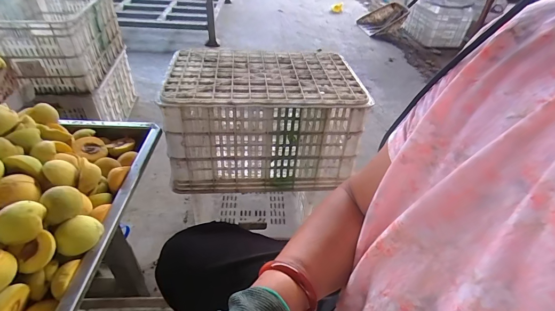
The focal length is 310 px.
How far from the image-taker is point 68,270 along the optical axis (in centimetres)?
44.1

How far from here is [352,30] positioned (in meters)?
2.538

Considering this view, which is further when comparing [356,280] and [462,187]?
[356,280]

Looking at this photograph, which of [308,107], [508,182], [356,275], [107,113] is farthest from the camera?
[107,113]

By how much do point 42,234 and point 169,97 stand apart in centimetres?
34.4

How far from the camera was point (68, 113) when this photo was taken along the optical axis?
113.6 cm

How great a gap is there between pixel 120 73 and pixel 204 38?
923 millimetres

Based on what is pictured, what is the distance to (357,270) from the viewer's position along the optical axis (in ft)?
0.973

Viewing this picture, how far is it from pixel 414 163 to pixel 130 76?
161.2 cm

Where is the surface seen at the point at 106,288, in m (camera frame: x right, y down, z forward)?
(-0.421, 0.330, 0.760)

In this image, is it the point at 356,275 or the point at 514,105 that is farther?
the point at 356,275

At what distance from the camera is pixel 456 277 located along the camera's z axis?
22.3 cm

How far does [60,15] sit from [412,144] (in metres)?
1.719

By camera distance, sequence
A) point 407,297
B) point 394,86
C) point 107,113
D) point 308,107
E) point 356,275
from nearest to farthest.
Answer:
point 407,297 → point 356,275 → point 308,107 → point 107,113 → point 394,86

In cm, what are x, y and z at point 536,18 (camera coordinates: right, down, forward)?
(17.8, -9.4, 21.2)

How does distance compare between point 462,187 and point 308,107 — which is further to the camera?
point 308,107

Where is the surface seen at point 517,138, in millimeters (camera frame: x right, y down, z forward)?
(148, -10, 190)

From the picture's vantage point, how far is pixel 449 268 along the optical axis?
22.7cm

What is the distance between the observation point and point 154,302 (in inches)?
23.55

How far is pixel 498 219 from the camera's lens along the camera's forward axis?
0.647 ft

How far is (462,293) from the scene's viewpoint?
200 mm

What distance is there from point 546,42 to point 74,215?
0.589 meters

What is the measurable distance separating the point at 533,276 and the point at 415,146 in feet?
0.414
